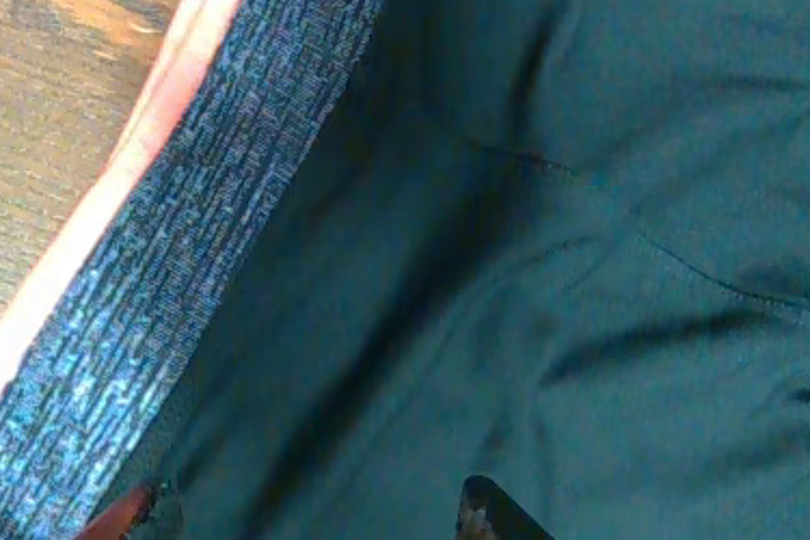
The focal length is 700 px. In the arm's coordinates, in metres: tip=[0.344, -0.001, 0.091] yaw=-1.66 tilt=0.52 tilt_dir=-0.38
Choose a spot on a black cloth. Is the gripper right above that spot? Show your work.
Black cloth: pixel (612, 288)
Where the gripper would land: (246, 398)
Offset right in the image ≈ 0.112 m
Offset up in the image ≈ 0.032 m
Image right, in the arm's axes = (cos(yaw), sin(yaw)) = (cos(-1.66), sin(-1.66)) = (-0.089, -0.996)
Image up, in the arm's axes = (-sin(yaw), cos(yaw)) = (0.996, -0.089)
Move = offset right × image right + offset up × image up = 0.112 × (-0.089, -0.996) + 0.032 × (0.996, -0.089) = (0.022, -0.114) m
New position = tip + move = (0.344, -0.001) + (0.022, -0.114) = (0.366, -0.115) m
Distance to move = √(0.022² + (-0.114)²) = 0.116 m
Lined up (within 0.02 m)? 0.116 ≥ 0.02, so no
